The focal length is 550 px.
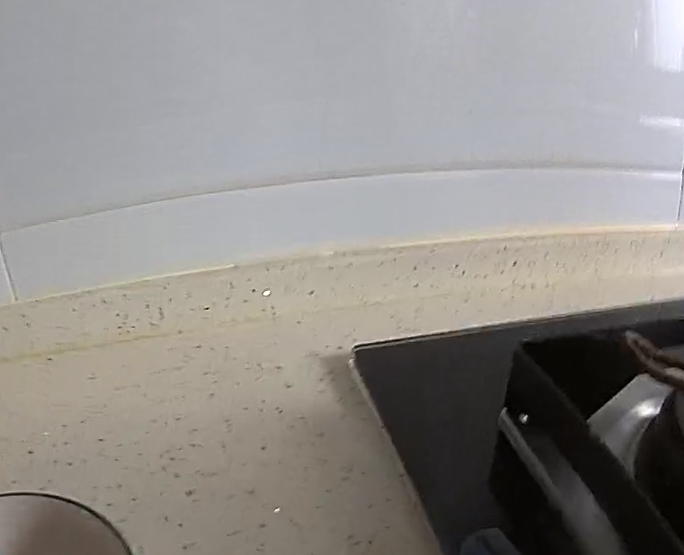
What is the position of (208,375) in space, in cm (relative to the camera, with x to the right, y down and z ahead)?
(-8.1, 6.0, 32.3)

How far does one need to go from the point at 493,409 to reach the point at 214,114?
10.35 inches

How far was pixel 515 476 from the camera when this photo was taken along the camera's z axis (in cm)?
22.8

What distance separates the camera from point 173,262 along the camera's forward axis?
0.393 meters

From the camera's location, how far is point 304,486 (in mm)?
237

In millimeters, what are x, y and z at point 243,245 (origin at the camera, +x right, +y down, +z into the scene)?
(-73, -24, 405)

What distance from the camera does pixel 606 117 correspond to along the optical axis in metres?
0.454

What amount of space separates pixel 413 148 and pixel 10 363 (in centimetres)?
34.3

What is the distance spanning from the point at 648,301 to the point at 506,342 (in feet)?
0.561

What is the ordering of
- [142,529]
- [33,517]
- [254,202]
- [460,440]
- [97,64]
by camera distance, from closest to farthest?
[33,517], [142,529], [460,440], [97,64], [254,202]

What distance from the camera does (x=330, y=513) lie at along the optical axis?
0.220 metres

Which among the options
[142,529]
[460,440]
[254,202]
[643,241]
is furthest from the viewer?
[643,241]

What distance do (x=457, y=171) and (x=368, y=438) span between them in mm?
249

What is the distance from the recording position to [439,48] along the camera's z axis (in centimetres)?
39.5

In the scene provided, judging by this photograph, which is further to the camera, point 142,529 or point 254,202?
point 254,202

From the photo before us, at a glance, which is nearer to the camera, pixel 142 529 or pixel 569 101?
pixel 142 529

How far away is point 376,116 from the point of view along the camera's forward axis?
401 millimetres

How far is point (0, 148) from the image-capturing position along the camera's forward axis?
325 mm

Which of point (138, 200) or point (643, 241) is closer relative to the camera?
point (138, 200)

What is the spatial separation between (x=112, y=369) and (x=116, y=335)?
0.047 m

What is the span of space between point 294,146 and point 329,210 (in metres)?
0.056

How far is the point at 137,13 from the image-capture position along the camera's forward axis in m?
0.325

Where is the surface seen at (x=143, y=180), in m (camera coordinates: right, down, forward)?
(-0.137, -0.073, 0.368)
